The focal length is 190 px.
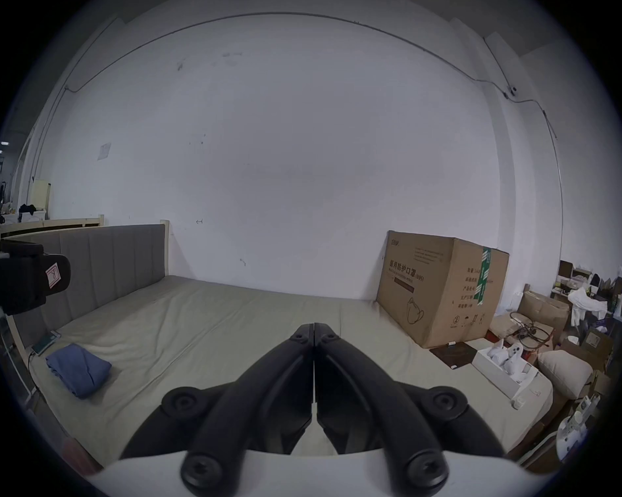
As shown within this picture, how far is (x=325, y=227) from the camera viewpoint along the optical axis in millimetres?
1151

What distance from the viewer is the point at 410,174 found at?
3.702ft

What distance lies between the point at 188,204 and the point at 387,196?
1.329 m

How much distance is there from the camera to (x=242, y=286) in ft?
3.791

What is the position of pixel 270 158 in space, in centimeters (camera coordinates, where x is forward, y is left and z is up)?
(106.3, 25.6, 55.8)

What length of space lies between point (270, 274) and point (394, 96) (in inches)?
63.31

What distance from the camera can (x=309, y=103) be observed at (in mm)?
1018

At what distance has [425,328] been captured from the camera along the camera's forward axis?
2.219ft

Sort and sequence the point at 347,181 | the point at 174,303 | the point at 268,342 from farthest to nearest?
1. the point at 347,181
2. the point at 174,303
3. the point at 268,342

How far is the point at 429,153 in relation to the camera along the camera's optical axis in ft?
3.628

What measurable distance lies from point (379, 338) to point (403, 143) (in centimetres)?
125.2

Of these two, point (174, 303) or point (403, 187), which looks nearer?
point (174, 303)

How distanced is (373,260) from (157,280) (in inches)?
56.88

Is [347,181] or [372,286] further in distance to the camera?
[372,286]

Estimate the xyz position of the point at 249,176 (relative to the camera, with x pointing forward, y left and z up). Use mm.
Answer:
(1068, 382, 446)

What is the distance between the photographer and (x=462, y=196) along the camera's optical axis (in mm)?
1168

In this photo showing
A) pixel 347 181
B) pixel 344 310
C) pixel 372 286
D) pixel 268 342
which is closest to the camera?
pixel 268 342

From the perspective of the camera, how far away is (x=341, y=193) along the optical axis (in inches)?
44.36

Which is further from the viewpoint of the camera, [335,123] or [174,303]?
[335,123]

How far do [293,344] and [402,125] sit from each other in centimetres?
152.8

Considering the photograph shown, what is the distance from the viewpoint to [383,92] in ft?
3.341

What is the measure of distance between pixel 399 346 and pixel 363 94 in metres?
1.580

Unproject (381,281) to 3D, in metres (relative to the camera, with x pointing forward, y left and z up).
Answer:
(1.201, -0.482, -0.223)
